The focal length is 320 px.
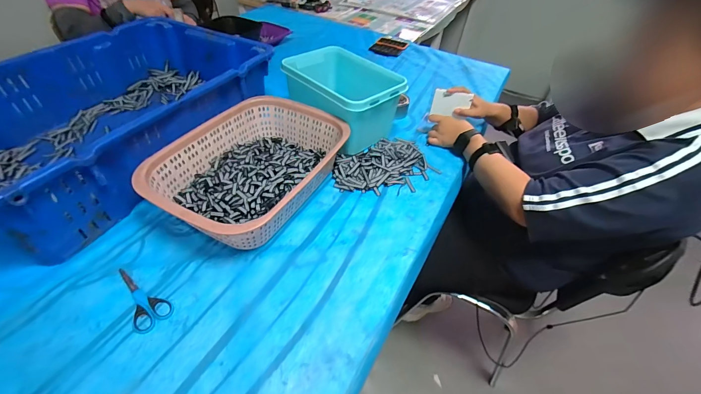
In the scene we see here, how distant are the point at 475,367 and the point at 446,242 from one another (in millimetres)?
559

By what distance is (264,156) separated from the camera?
2.229ft

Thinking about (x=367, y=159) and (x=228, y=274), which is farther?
(x=367, y=159)

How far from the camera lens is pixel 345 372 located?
17.28 inches

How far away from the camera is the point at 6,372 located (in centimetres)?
41.3

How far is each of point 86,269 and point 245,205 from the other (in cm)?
27.4

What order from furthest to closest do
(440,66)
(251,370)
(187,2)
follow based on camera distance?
(187,2) > (440,66) > (251,370)

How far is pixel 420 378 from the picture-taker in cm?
110.7

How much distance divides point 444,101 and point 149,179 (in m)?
0.70

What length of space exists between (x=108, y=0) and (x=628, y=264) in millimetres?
1775

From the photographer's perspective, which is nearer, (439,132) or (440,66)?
(439,132)

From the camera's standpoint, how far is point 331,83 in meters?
0.88

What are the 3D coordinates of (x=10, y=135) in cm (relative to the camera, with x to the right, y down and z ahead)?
(-77.3, -13.9, 71.8)

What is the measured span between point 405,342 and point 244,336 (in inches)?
33.28

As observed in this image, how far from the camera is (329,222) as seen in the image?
621 mm

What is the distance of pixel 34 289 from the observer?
49.3 cm

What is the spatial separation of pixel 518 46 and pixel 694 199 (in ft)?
7.00

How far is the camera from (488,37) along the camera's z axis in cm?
233.3

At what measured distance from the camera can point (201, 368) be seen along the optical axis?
433 millimetres

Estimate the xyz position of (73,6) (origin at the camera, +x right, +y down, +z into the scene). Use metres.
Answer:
(-0.967, -0.666, 1.102)

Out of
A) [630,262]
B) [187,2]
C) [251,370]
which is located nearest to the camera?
[251,370]

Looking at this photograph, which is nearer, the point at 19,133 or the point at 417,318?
the point at 19,133

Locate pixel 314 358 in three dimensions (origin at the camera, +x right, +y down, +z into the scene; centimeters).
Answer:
(-5.1, 22.9, 44.9)
